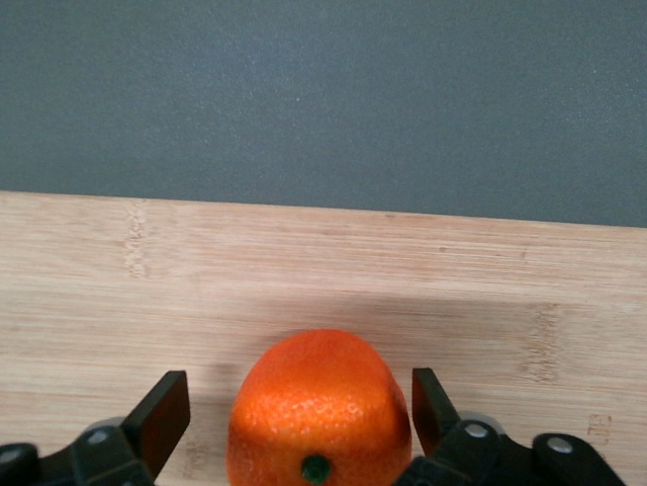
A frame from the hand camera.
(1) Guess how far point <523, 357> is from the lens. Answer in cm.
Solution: 17.4 cm
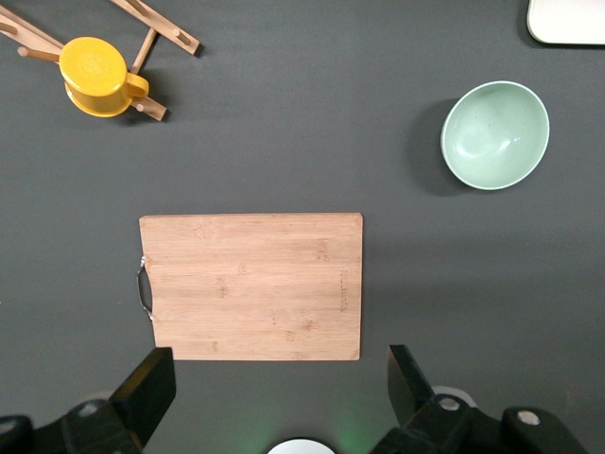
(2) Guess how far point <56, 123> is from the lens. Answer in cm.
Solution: 52.7 cm
